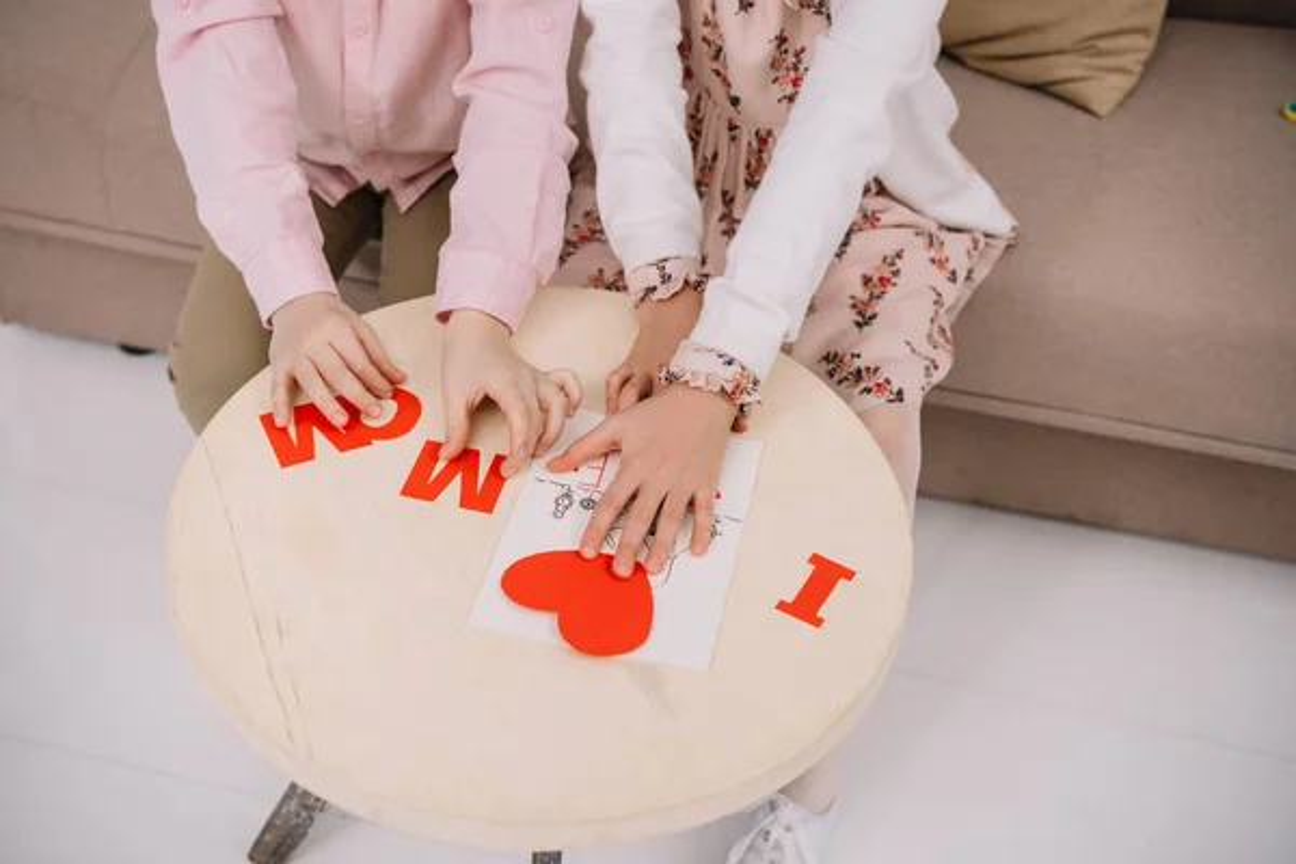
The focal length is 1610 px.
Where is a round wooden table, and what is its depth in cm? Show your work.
Location: (497, 705)
Opposite edges: (173, 608), (899, 627)
Span in the image = sqrt((899 - 173)**2 + (627 - 608)**2) = 726 px
Actual span ~ 44.6 cm
Distance from the camera = focal length * actual span / span in the image = 1610 * 44.6 / 726 = 98.9 cm
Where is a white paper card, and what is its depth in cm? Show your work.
Location: (670, 588)
Opposite edges: (500, 545), (737, 558)
Span in the image = sqrt((737 - 500)**2 + (558 - 545)**2) = 237 px
Actual span ~ 15.4 cm
Distance from the camera = focal length * actual span / span in the image = 1610 * 15.4 / 237 = 104.6 cm
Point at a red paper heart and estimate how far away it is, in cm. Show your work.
Location: (584, 599)
Opposite edges: (508, 569), (651, 629)
Span in the image = sqrt((651 - 508)**2 + (629 - 569)**2) = 155 px
Actual span ~ 9.7 cm
Distance from the camera = focal length * actual span / span in the image = 1610 * 9.7 / 155 = 100.8 cm
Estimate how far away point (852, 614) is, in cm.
101.0
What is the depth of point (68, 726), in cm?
145.3
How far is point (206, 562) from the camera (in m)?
1.02
